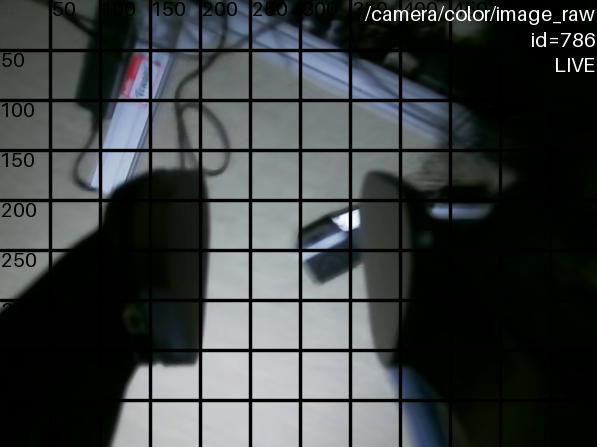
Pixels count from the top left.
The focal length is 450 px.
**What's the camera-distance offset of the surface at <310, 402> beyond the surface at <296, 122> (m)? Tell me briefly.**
I'd say 0.186 m.

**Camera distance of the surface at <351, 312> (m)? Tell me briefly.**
Estimated at 0.983 m.

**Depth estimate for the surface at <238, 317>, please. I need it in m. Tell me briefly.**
Around 0.984 m.

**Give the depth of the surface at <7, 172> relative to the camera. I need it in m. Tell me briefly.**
The camera is 0.883 m from the surface at <7, 172>.

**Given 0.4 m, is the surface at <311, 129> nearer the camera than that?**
no

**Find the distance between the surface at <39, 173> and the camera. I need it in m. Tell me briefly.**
About 0.884 m.

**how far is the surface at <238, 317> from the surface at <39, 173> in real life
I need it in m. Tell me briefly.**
Somewhere around 0.499 m.

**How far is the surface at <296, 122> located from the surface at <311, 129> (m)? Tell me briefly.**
About 0.033 m apart.

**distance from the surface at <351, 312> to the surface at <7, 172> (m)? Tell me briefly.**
They're about 0.759 m apart.

